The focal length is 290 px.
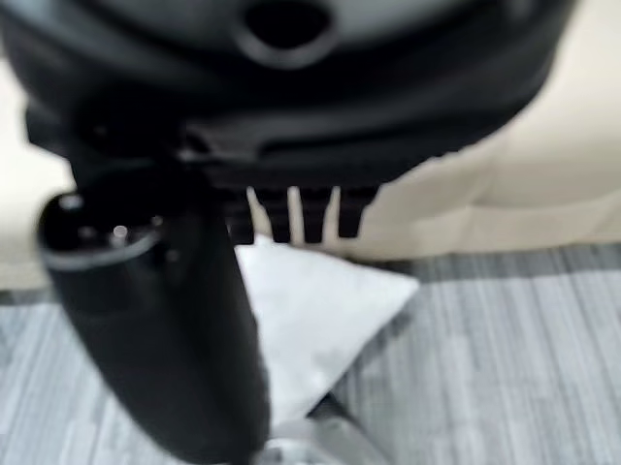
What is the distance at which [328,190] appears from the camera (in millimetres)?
113

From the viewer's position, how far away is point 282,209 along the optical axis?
117 millimetres

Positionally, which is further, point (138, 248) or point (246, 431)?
point (246, 431)

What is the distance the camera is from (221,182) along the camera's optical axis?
6.3 cm

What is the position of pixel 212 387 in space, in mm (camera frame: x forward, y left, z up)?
(72, 24, -36)

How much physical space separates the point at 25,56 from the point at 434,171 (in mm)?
322

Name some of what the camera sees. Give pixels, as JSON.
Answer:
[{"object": "white cushion", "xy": [320, 310]}]

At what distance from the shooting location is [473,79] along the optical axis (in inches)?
1.85

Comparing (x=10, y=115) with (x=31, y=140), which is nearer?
(x=31, y=140)

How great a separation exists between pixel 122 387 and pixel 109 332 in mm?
18

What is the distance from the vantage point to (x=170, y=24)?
1.49 inches

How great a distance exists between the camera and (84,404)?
2.369 ft

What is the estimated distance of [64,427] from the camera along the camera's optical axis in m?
0.718

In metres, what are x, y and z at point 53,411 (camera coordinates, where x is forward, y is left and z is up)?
(0.742, 0.655, -0.434)

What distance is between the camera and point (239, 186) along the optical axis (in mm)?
66

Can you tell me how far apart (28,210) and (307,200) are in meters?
0.459

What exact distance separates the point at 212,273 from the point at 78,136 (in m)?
0.034

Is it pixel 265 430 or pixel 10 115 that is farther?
pixel 10 115
